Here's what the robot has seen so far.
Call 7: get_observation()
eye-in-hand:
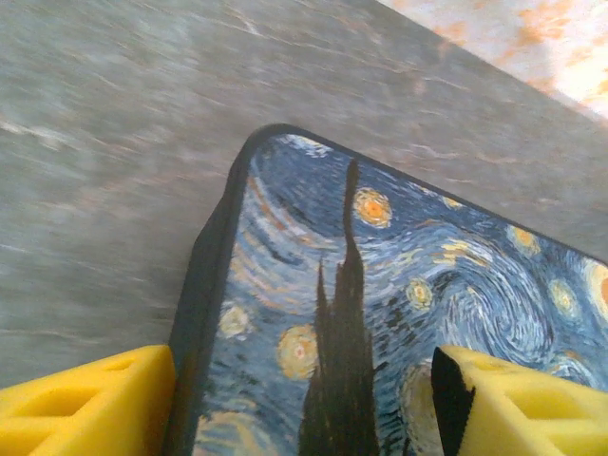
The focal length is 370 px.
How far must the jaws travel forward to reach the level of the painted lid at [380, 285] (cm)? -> 1.4
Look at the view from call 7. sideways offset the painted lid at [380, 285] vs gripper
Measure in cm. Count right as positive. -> +2.0
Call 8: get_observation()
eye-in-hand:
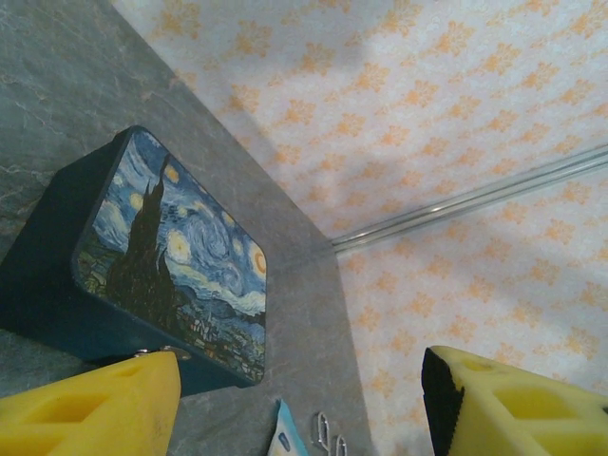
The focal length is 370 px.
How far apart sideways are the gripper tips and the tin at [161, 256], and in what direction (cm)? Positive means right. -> -8.6
